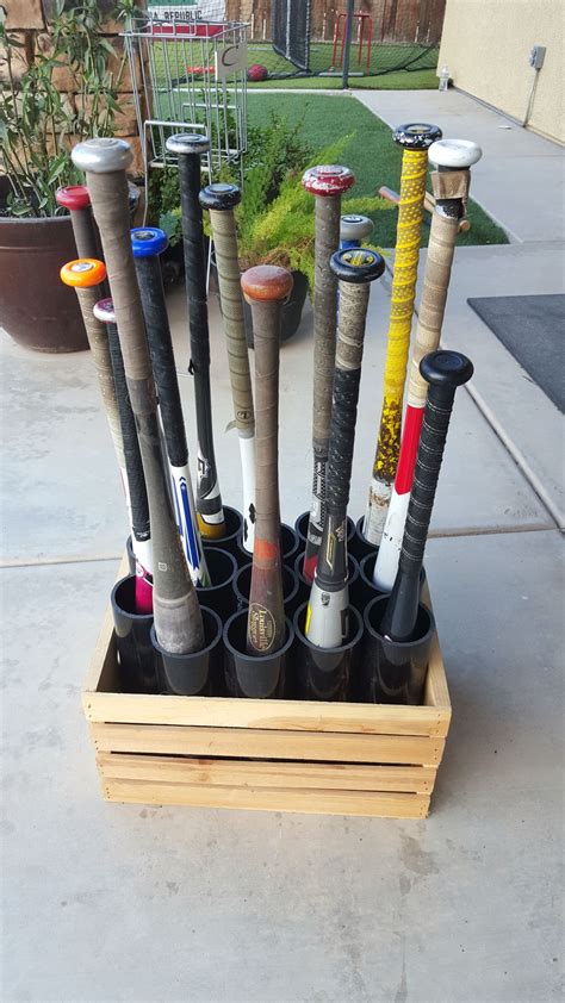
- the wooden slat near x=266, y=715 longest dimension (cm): 46
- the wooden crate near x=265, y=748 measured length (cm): 45
